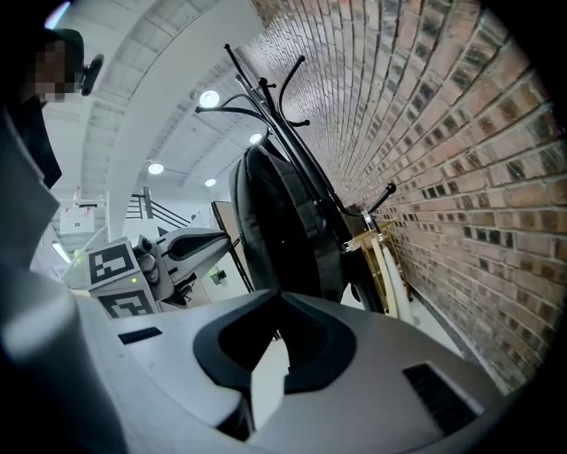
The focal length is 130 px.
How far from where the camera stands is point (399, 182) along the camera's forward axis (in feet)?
1.970

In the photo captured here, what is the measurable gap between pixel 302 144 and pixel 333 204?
0.551ft

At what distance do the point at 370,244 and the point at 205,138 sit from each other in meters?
4.904

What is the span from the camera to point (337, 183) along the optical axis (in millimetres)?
2283

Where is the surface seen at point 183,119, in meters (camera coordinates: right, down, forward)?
(-2.684, -2.838, 2.533)

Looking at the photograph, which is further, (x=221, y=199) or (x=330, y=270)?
(x=221, y=199)

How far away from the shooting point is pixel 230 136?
3766 millimetres

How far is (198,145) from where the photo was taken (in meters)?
3.519

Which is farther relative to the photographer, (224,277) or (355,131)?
(224,277)

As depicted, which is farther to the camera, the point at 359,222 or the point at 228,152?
the point at 228,152

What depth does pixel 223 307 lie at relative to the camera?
2.87 inches

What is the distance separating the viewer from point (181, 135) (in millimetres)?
2894

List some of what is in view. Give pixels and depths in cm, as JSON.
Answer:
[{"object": "bag", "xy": [284, 222], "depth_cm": 26.5}]

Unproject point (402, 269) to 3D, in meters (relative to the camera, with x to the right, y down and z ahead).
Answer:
(1.157, 0.431, 1.016)

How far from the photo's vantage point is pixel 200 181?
487.6cm

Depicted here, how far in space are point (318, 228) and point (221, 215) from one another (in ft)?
4.371

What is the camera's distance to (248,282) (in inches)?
51.06

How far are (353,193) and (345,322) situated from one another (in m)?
1.851
